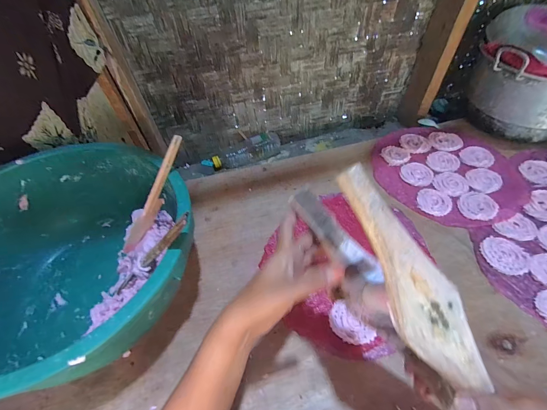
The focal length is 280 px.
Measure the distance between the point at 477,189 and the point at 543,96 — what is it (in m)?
0.256

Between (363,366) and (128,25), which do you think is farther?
(128,25)

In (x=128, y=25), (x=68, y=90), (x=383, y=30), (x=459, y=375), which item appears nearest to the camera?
(x=459, y=375)

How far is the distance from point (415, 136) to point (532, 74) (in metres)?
0.266

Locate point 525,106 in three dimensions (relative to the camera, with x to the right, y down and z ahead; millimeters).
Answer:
(619, -242, 682)

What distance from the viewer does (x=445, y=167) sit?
2.369 ft

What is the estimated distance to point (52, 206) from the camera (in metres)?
0.618

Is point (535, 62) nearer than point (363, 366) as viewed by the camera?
No

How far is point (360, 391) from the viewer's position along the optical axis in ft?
1.450

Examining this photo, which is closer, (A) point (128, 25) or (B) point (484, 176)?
(A) point (128, 25)

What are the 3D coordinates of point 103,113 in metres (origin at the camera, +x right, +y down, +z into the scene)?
(-0.438, -0.237, 0.716)

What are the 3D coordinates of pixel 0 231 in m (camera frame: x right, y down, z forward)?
(-0.556, 0.054, 0.565)

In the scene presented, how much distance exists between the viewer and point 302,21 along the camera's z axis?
2.313ft

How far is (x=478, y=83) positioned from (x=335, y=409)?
2.812 ft

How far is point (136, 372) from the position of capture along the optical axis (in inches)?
18.54

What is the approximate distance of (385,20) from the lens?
0.750 metres

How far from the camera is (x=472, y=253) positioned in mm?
577

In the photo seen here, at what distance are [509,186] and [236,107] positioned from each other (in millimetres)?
743

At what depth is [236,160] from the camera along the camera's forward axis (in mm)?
928

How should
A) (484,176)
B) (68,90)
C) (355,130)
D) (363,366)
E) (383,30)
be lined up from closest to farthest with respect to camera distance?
(363,366), (68,90), (484,176), (383,30), (355,130)

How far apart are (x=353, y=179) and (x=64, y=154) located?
1.970 ft

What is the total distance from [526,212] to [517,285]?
191 millimetres

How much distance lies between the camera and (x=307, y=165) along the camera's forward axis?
2.624 ft
